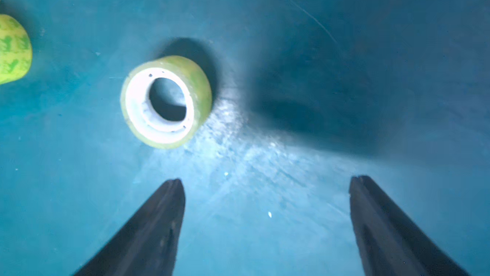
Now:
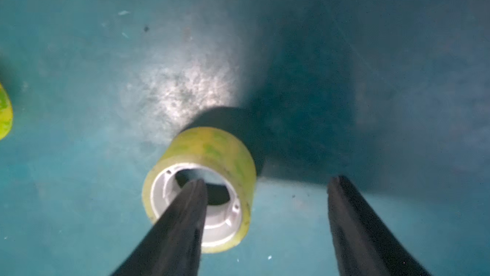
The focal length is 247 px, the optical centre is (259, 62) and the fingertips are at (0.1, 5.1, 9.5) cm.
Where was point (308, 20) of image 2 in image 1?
out of view
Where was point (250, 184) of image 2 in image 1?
[207, 98]
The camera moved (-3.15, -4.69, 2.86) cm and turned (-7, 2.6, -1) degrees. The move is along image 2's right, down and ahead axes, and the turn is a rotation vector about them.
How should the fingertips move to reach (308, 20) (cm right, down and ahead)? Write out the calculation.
Same point in image 1: out of view, so can't triangulate
Estimated depth ≈ 9.1 cm
Right of the camera = (x - centre x) × depth / focal length = (308 - 259) × 9.1 / 247 = 1.8 cm
Down from the camera = (y - centre y) × depth / focal length = (20 - 62) × 9.1 / 247 = -1.5 cm
From the fingertips = (right, down, depth) - fingertips = (1.8, -1.5, 9.1) - (0.1, 5.1, 9.5) = (1.7, -6.6, -0.4) cm
Would closing now pinch that exact spot? no
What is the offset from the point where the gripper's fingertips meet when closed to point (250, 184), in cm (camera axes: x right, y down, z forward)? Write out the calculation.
Same point in image 1: (207, 98)
Lens distortion: small
With the camera's turn undone = (207, 98) rotated by (7, -2.6, 1) degrees = (195, 67)
Disparity in y = 67 - 184 = -117 px
Pixels from centre = 67 - 62 = 5 px
Depth = (focal length × move down - pixels from centre × move ahead) / disparity = (247 × (-4.69) - 5 × 2.86) / (-117) = (-1158.43 - 14.3) / (-117) = -1172.73 / (-117) = 10.0 cm
Right of the camera ≈ -0.4 cm
Down from the camera ≈ 4.6 cm
From the fingertips = (right, down, depth) - fingertips = (-0.4, 4.6, 10.0) - (0.1, 5.1, 9.5) = (-0.5, -0.5, 0.5) cm
Would closing now pinch that exact spot? maybe
